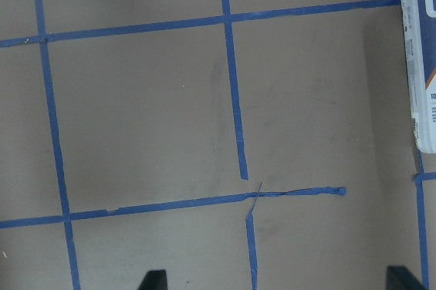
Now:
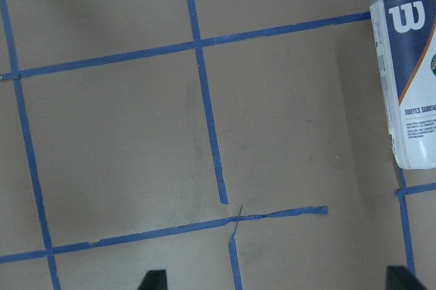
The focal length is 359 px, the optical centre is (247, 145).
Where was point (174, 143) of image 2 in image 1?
[197, 116]
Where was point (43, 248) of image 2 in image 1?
[61, 214]
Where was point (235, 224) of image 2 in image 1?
[254, 199]
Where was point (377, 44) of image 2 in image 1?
[406, 28]
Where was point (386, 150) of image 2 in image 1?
[407, 134]
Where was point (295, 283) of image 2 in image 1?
[309, 261]
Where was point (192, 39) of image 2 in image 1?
[222, 14]
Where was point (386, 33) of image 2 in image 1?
[417, 17]
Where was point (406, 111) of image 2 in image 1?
[432, 95]
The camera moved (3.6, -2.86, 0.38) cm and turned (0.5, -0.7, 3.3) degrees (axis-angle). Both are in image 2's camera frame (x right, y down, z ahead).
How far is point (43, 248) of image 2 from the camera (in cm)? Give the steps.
Match in image 1: (61, 214)
Lens distortion: small
Without the rotation = (61, 214) rotated by (-0.5, 0.7, -3.3) degrees = (71, 227)
Shift in x = 71 - 43 = 28 px
Pixels from centre = 71 - 247 = -176 px
Depth = (focal length * move right - pixels from centre * move ahead) / shift = (359 * 3.6 - (-176) * 0.38) / 28 = (1292.4 - (-66.88)) / 28 = 1359.28 / 28 = 48.5 cm
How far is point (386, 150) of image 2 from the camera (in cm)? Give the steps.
Match in image 1: (407, 134)
Lens distortion: small
Without the rotation = (407, 134) rotated by (-0.5, 0.7, -3.3) degrees = (411, 128)
Shift in x = 411 - 386 = 25 px
Pixels from centre = 411 - 247 = 164 px
Depth = (focal length * move right - pixels from centre * move ahead) / shift = (359 * 3.6 - 164 * 0.38) / 25 = (1292.4 - 62.32) / 25 = 1230.08 / 25 = 49.2 cm
